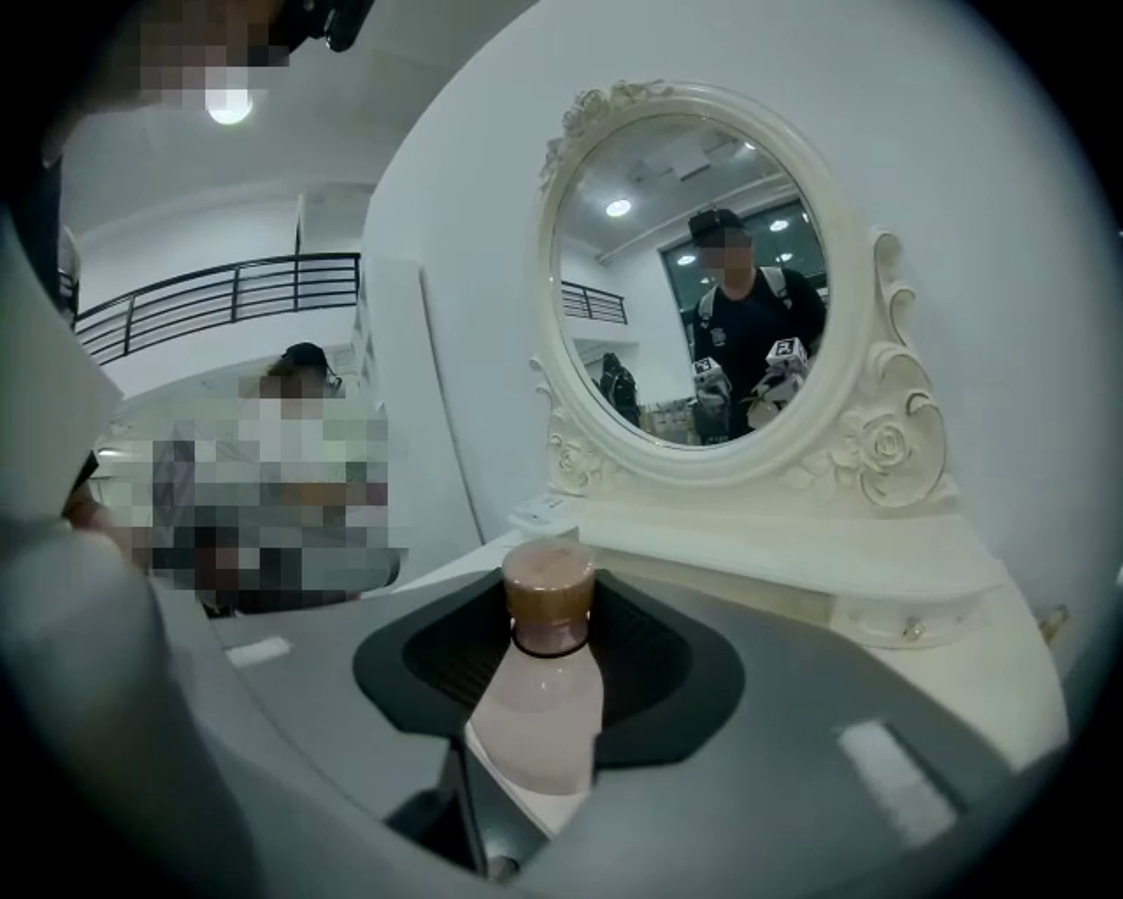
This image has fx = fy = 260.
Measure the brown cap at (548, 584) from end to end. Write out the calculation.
Real size ≈ 2.9 cm
Edges: (548, 539), (548, 620)
Apparent size = 620 − 539 = 81 px
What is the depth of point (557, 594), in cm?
8.0
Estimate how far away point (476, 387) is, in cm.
85.5
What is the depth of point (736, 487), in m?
0.328
